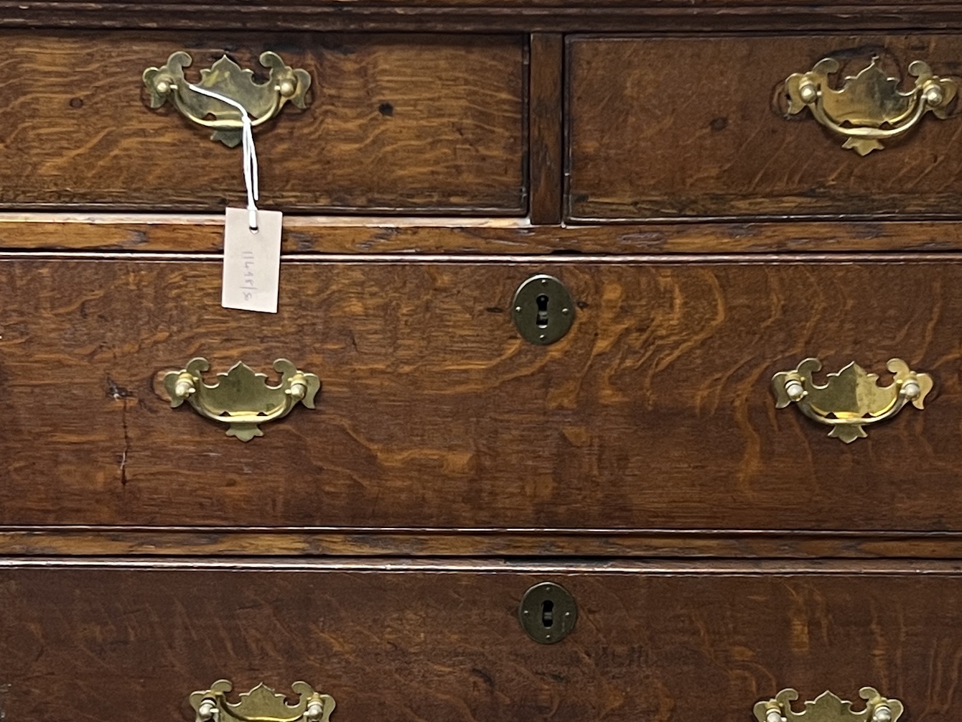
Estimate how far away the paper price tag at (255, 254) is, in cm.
150.0
